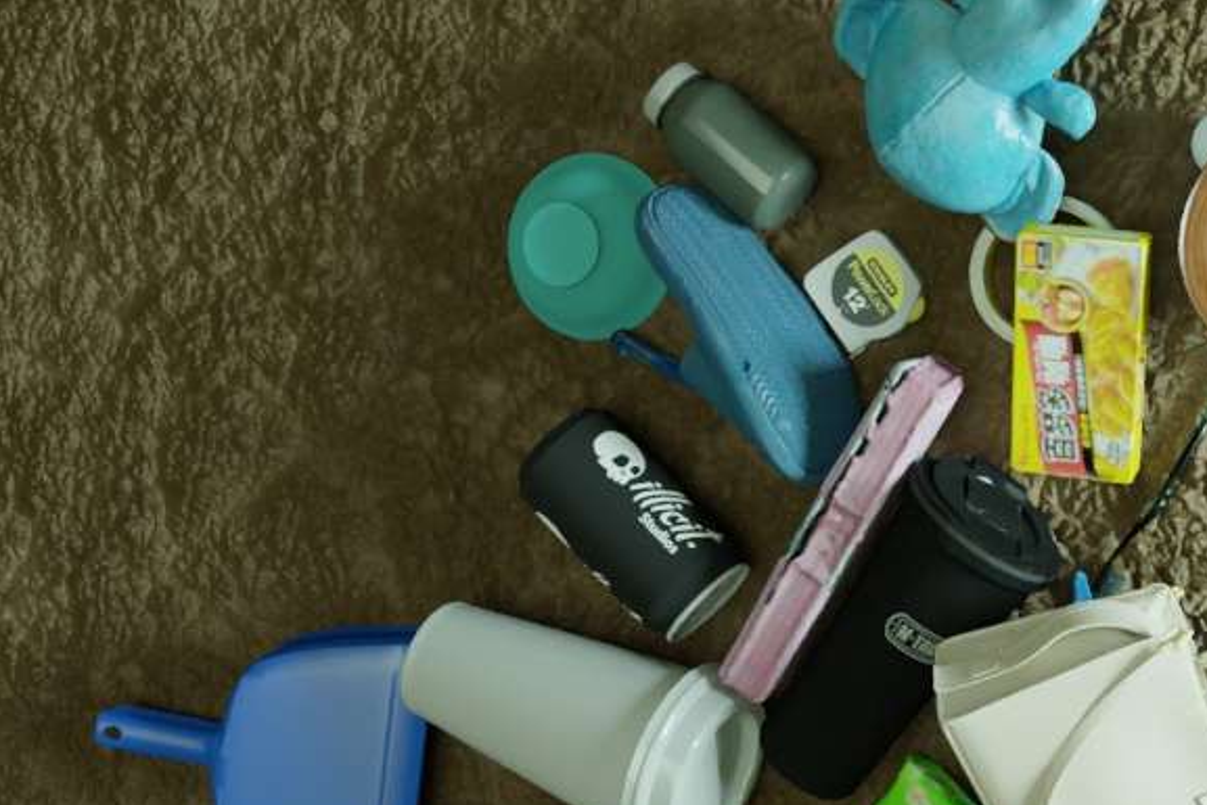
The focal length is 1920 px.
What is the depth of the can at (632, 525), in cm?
122.9
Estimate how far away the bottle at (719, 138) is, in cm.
119.3
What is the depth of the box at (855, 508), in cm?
118.1
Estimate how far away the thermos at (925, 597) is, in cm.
117.6
